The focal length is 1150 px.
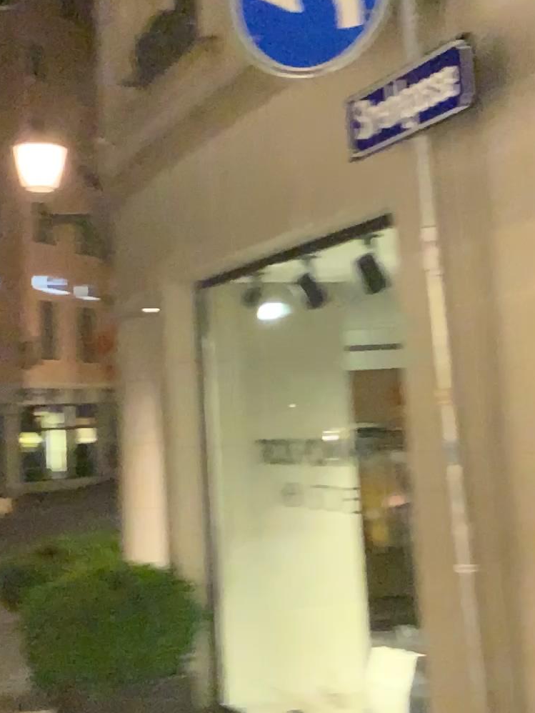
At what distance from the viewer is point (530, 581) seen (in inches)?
135

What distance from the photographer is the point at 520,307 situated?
338cm

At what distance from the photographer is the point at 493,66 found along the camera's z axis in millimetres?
3349

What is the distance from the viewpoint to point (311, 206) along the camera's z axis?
15.5ft

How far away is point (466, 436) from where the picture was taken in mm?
3383

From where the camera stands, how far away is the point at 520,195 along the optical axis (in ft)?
11.1

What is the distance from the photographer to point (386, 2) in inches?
159
